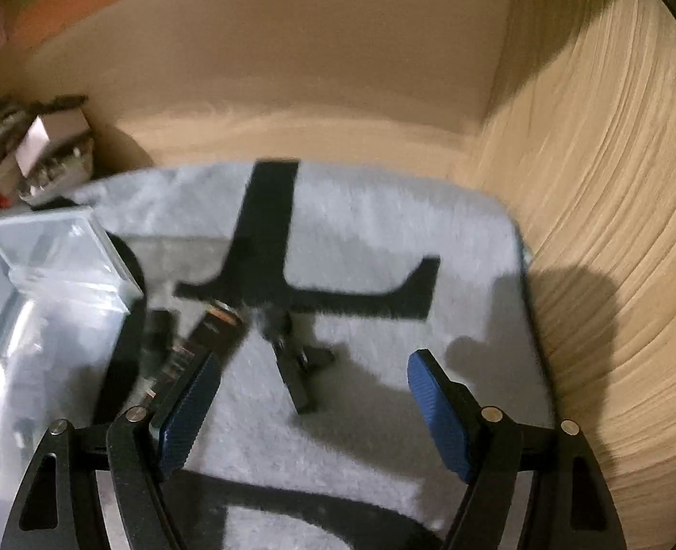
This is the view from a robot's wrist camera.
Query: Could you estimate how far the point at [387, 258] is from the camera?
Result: About 19.9 cm.
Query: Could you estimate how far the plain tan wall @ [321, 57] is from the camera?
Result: About 20.6 cm.
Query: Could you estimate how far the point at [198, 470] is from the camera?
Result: About 11.0 cm.
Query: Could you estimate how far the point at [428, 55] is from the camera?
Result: About 19.9 cm.
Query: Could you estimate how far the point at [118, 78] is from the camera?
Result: About 18.8 cm.
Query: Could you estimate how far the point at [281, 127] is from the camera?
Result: About 26.0 cm.
